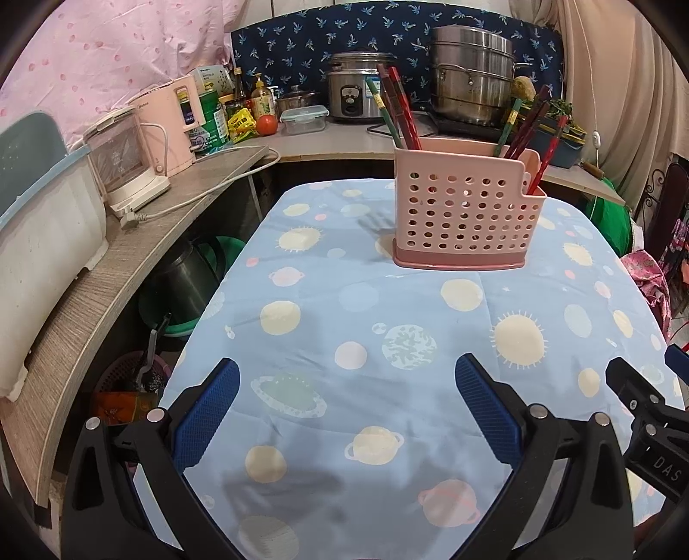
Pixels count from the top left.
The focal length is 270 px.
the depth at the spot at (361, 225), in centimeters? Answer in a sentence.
Along the camera's viewing axis, the spot at (361, 225) is 39.5 centimeters out.

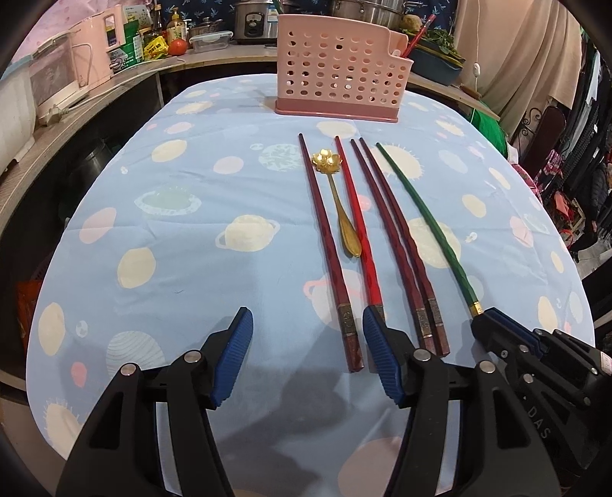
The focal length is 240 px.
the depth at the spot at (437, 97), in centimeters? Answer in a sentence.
Along the camera's viewing axis, the spot at (437, 97) is 55.7 centimeters out.

